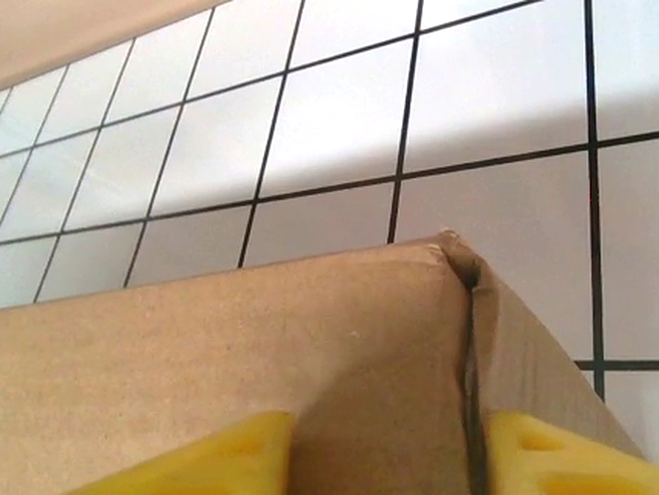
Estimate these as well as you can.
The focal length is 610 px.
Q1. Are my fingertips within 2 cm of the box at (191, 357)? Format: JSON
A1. {"value": false}

